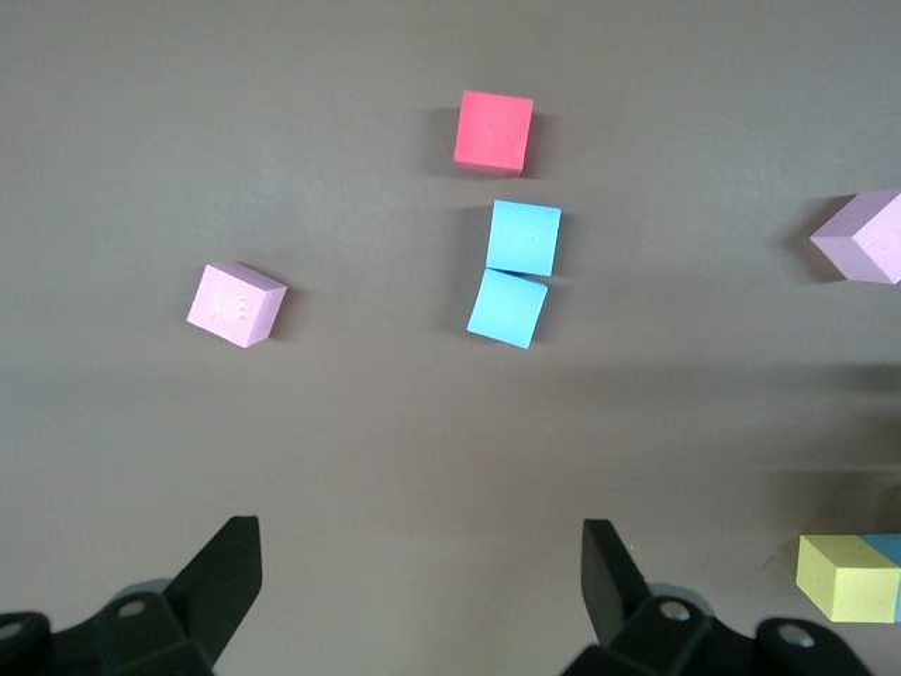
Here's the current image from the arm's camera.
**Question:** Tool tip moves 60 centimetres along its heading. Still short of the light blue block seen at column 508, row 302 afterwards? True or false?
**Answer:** False

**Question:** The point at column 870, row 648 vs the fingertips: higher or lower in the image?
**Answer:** Lower

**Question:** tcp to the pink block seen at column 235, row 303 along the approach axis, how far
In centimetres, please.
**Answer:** 36

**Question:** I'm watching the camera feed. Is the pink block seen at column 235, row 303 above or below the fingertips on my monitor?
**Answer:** Above

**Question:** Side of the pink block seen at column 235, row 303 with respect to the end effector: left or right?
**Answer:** left

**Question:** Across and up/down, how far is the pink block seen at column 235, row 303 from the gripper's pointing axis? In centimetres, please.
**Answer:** 20 to the left, 7 up

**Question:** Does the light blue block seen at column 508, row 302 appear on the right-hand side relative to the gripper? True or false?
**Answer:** True

